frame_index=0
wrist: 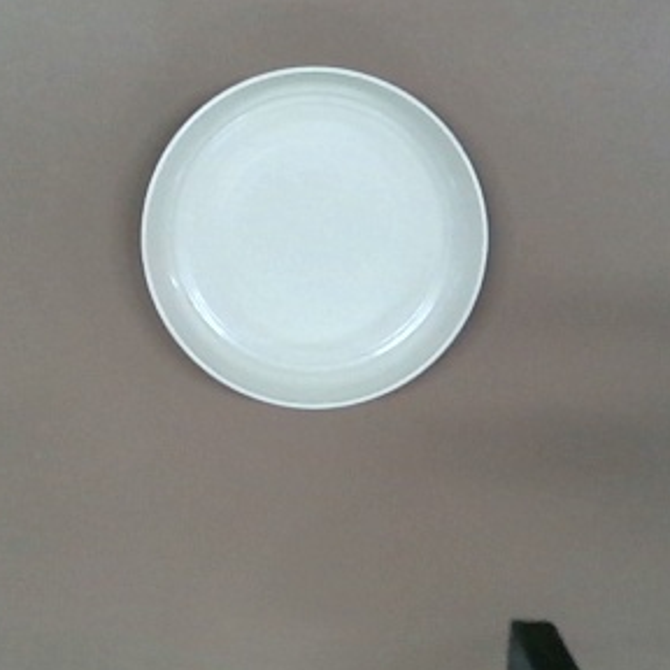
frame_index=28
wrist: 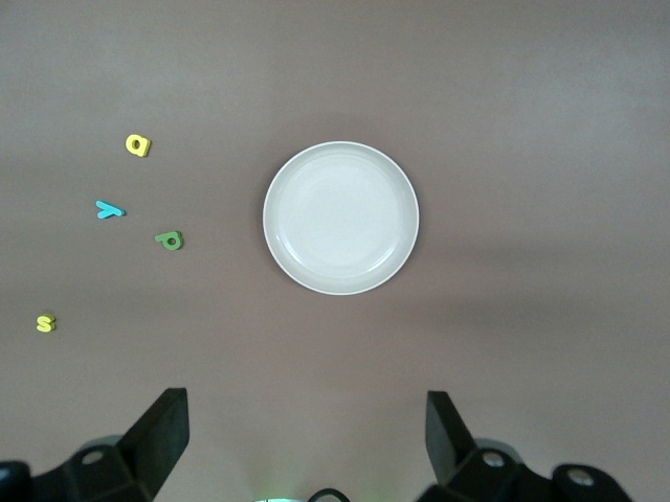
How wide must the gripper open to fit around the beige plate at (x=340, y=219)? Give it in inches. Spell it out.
eight inches
